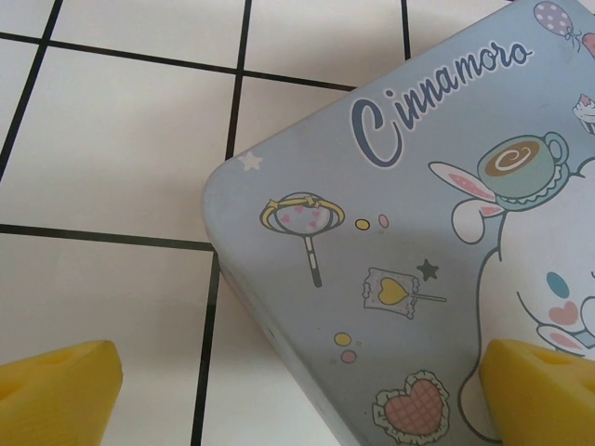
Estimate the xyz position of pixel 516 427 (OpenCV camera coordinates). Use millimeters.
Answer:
(49, 45, 81)

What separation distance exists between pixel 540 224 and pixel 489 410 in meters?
0.054

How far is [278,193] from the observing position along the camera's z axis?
9.8 cm

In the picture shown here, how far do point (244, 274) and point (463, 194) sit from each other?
0.217 feet

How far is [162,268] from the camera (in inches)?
6.30

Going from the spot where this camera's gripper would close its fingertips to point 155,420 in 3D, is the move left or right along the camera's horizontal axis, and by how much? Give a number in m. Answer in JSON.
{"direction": "left", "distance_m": 0.056}

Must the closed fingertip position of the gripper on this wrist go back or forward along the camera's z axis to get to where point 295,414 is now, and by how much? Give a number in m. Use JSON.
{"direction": "forward", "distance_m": 0.056}

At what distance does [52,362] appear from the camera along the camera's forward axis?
7.8 centimetres

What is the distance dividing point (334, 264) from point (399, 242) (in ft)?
0.063

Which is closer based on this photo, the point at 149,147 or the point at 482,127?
the point at 482,127

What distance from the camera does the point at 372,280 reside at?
0.307 ft

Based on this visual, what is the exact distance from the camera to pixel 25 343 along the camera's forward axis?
143mm

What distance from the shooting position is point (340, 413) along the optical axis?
0.270 feet

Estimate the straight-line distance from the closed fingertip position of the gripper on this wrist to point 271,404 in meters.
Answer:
0.069

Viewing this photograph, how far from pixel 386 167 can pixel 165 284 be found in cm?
10.6

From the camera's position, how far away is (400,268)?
3.77 inches

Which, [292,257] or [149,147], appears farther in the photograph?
[149,147]

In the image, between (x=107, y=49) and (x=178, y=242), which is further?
(x=107, y=49)

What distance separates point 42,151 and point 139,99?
0.168 ft

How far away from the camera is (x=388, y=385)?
8.6 centimetres

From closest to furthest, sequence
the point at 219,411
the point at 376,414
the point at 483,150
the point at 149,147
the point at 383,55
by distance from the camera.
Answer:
the point at 376,414 < the point at 483,150 < the point at 219,411 < the point at 149,147 < the point at 383,55

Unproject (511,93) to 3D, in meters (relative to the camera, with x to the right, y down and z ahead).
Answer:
(0.071, -0.043, 0.120)

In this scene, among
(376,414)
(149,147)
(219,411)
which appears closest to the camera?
(376,414)

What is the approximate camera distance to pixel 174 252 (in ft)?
0.535

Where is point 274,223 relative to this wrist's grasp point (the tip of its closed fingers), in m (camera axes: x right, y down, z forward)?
(-0.007, -0.035, 0.001)

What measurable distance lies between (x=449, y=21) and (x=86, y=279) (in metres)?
0.260

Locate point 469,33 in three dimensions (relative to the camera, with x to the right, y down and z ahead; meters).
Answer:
(0.060, -0.066, 0.126)
